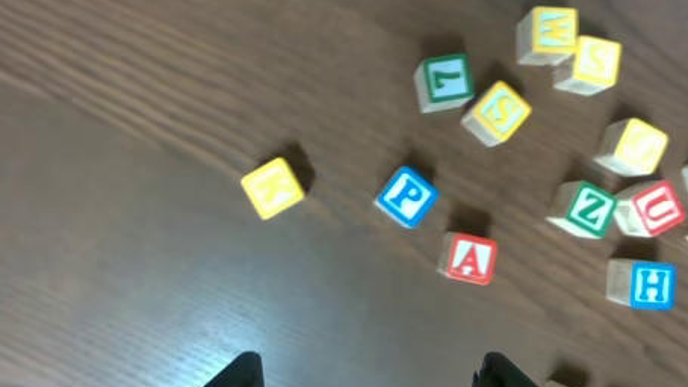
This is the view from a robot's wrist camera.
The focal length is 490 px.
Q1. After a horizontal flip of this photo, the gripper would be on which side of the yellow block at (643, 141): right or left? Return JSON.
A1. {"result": "right"}

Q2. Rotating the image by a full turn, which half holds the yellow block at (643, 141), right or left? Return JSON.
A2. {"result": "right"}

